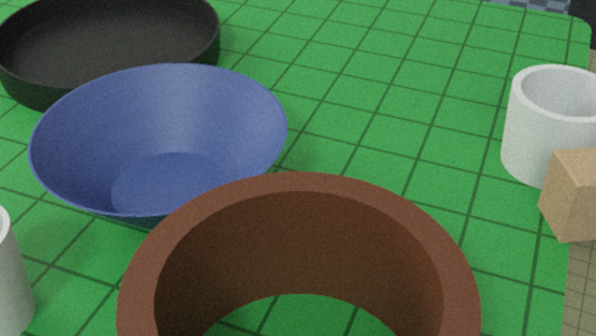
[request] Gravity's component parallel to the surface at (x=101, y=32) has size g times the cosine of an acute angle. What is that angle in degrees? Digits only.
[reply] 90
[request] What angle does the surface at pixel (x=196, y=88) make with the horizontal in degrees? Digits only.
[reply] 51
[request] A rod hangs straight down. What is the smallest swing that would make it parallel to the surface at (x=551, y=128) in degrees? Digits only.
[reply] 2
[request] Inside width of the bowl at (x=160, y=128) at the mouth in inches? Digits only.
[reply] 3.8
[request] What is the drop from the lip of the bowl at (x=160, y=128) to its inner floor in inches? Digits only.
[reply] 1.2
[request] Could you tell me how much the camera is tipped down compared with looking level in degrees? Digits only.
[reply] 40
